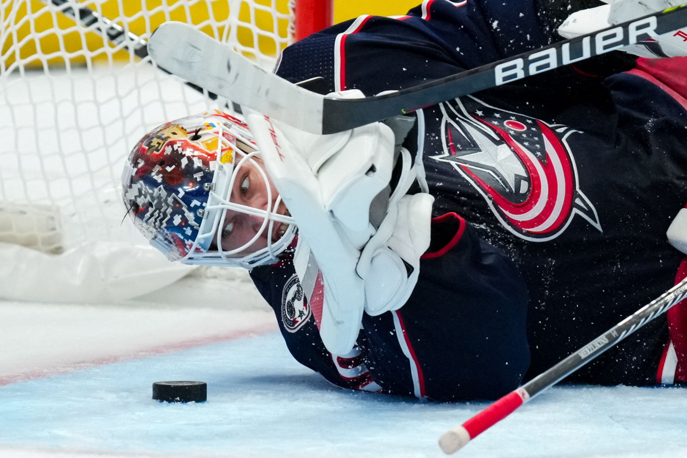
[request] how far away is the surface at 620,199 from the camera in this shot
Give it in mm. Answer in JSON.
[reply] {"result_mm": 1802}
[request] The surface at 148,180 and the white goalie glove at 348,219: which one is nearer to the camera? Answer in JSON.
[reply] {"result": "white goalie glove at 348,219"}
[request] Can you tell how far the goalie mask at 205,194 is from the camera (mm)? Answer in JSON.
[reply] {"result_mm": 1680}
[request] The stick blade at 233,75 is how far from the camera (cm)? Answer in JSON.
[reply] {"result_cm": 145.5}
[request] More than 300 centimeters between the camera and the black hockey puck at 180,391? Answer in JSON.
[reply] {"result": false}
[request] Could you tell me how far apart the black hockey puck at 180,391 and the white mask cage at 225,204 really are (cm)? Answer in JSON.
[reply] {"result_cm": 27.1}
